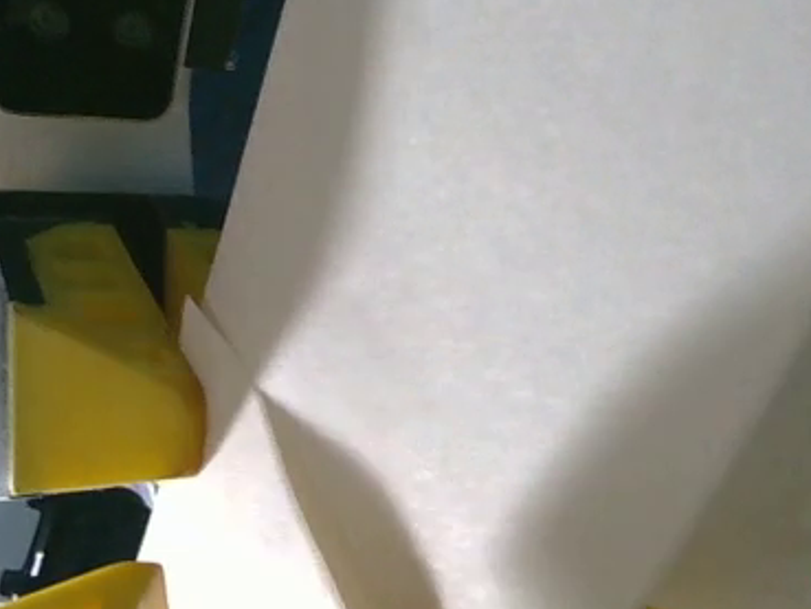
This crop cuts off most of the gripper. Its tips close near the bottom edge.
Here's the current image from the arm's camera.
Compute the displacement from the fingertips to the paper at 629,23 in the end-effector frame.

25 mm right, 61 mm up and 1 mm forward, relative to the hand.

